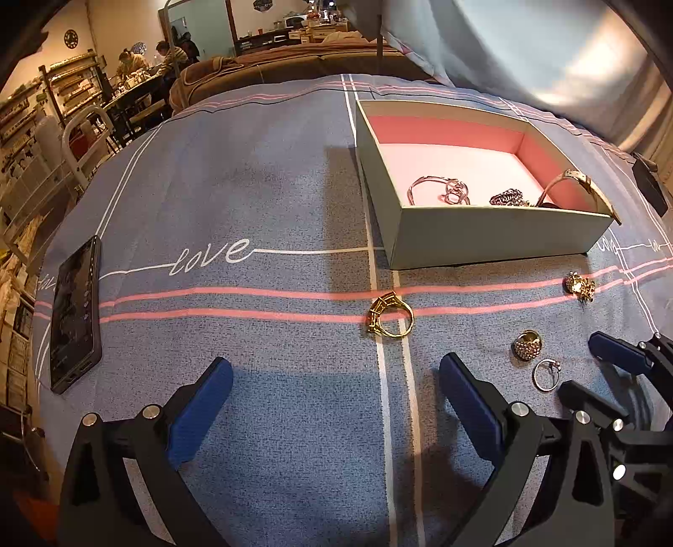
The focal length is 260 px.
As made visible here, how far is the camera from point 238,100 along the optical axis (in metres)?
0.321

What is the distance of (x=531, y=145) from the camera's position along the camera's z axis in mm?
199

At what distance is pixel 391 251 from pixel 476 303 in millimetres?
60

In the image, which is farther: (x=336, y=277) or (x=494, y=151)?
(x=494, y=151)

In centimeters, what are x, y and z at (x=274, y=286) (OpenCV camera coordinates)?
(-3.5, 0.7, 14.6)

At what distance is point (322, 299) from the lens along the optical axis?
0.463 feet

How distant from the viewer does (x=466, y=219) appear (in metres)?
0.116

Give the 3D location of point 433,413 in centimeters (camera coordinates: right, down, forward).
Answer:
(4.6, 6.6, 10.3)

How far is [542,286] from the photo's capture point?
137 mm

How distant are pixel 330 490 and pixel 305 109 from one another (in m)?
0.363

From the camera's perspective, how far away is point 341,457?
9.4 centimetres

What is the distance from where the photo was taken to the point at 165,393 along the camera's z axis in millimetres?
107

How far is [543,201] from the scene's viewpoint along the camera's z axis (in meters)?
0.168

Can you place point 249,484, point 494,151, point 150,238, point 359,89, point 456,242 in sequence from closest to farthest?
1. point 249,484
2. point 456,242
3. point 150,238
4. point 494,151
5. point 359,89

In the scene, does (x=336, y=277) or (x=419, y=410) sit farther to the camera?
(x=336, y=277)

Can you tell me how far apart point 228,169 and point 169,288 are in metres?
0.133

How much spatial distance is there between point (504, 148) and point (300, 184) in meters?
0.232

